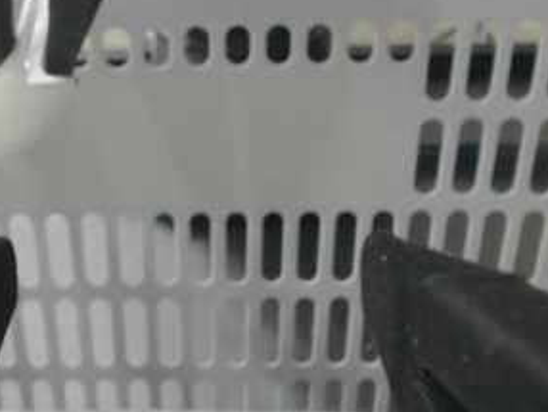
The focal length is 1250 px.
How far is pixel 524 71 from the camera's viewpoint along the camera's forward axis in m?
0.369

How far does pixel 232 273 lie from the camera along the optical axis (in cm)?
38.7

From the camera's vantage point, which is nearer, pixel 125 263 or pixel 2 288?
pixel 2 288

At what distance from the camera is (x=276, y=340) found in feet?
1.341

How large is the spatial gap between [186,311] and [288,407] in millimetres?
57

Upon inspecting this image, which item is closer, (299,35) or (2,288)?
(2,288)

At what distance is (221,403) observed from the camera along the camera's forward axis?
1.414 feet

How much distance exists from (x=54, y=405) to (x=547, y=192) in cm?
18.2

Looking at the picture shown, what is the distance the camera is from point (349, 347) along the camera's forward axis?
1.387ft

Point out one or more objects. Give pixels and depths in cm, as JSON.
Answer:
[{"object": "grey shopping basket", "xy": [518, 123], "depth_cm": 37.6}]

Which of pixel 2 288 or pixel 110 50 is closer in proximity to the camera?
pixel 2 288

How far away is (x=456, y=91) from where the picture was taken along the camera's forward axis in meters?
0.381

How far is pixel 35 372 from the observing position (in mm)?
426

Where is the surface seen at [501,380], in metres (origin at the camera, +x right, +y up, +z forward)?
(0.019, -0.015, 0.108)

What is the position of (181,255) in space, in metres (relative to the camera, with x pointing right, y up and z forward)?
(-0.030, -0.016, 0.401)

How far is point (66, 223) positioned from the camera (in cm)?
38.7

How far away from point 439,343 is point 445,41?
25.5 centimetres

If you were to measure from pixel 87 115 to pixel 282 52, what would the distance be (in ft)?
0.205
